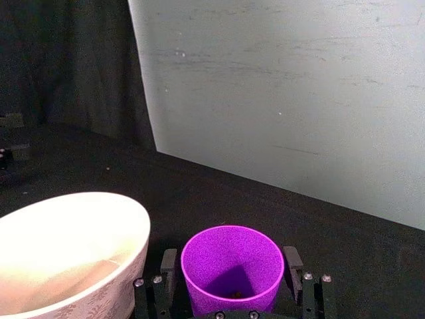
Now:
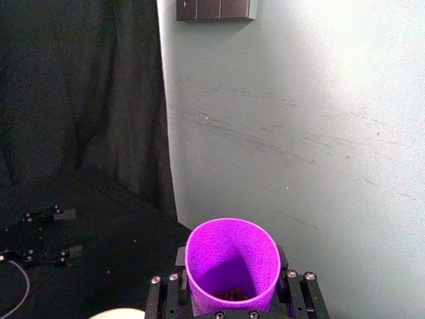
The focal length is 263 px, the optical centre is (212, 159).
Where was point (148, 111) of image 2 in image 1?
[117, 55]
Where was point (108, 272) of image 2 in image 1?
hidden
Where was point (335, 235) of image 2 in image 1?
[337, 156]
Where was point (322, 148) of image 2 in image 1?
[315, 55]
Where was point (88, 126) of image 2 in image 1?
[49, 73]
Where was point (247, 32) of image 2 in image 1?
out of view
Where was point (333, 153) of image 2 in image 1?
[327, 58]
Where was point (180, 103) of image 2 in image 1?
[153, 45]
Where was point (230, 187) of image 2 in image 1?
[216, 129]
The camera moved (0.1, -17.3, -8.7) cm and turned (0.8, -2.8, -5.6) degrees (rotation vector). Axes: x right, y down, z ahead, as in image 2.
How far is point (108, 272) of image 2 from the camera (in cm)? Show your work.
In image 1: hidden, so can't triangulate
Depth ≈ 49.9 cm
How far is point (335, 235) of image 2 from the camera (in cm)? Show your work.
In image 1: (337, 156)
Lens distortion: small
Corrected for the turn = (337, 156) rotated by (-0.8, 2.8, 5.6) degrees = (353, 173)
Disparity in y = 173 − 235 = -62 px
Pixels from centre = 173 − 159 = 14 px
Depth = (focal length × move down − pixels from centre × move ahead) ÷ disparity = (263 × (-17.3) − 14 × (-8.7)) ÷ (-62) = (-4549.9 − (-121.8)) ÷ (-62) = -4428.1 ÷ (-62) = 71.4 cm
